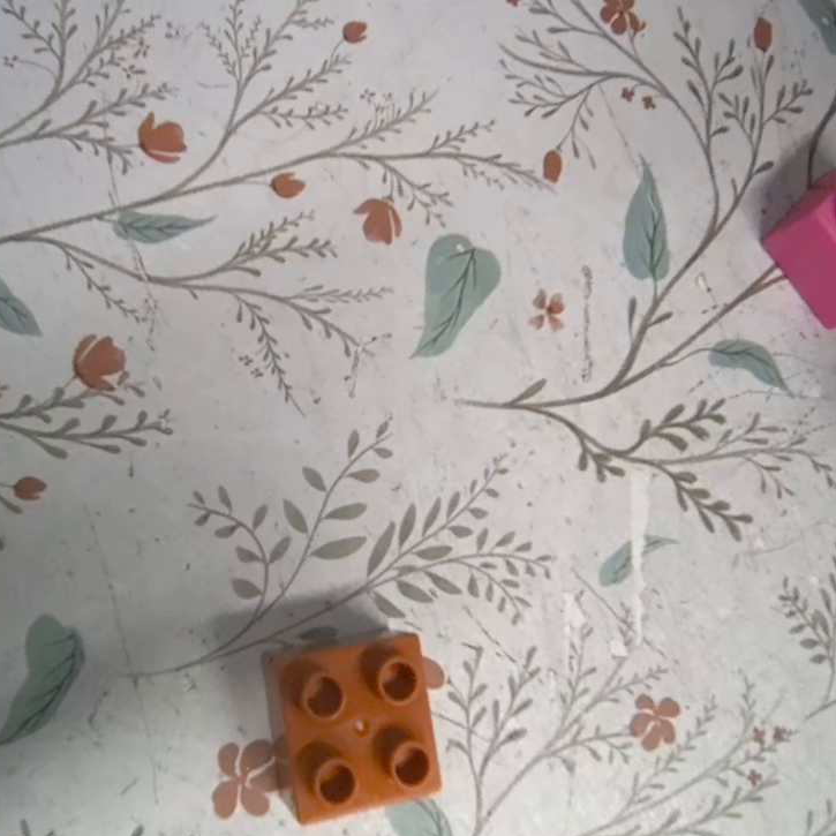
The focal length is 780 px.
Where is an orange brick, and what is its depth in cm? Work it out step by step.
Location: (353, 728)
Edge pixels: (279, 742), (434, 717)
Apparent size = √((434 - 279)² + (742 - 717)²) = 157 px
Physical size ≈ 3.3 cm
Distance = focal length · physical size / apparent size = 780 · 3.3 / 157 = 16.4 cm
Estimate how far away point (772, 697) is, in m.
0.205
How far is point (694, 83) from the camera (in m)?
0.221
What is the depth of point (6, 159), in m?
0.176
